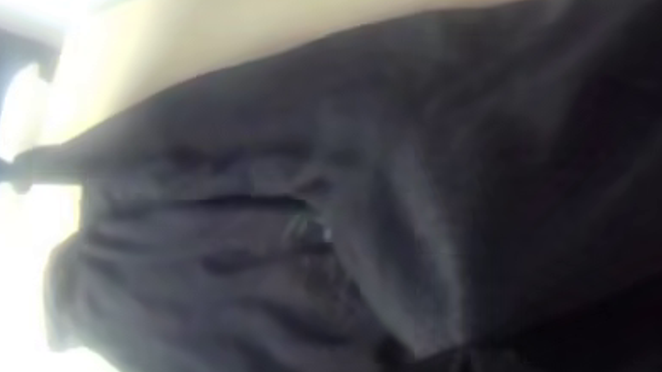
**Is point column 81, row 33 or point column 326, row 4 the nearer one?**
point column 326, row 4

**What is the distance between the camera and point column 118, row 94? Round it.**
24 inches

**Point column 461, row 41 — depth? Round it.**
10 inches

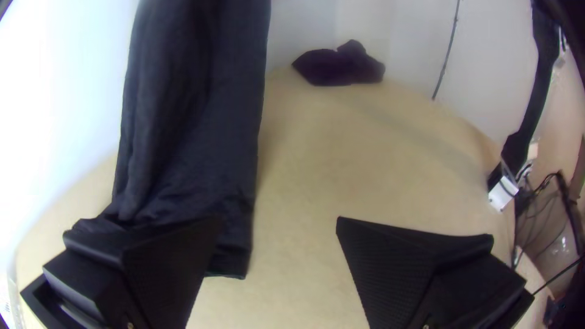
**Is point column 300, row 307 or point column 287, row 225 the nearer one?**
point column 300, row 307

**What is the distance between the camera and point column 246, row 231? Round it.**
10 inches

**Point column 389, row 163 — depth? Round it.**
13 inches

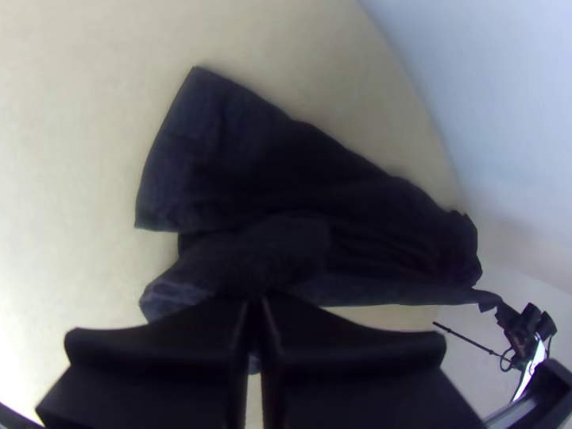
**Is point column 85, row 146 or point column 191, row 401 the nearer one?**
point column 191, row 401

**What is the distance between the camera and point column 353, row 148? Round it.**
11 inches

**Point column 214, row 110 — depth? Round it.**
6 inches

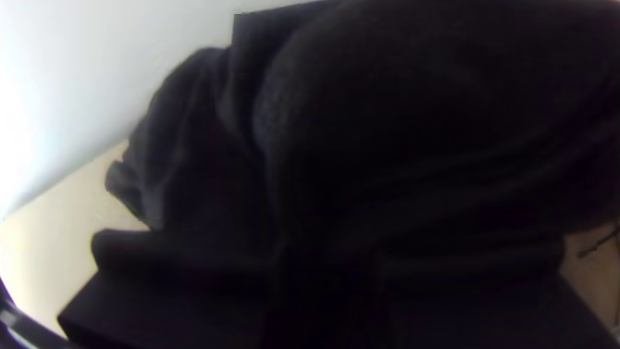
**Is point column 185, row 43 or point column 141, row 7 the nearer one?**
point column 141, row 7

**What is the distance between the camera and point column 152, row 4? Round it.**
13 inches

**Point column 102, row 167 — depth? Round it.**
15 inches

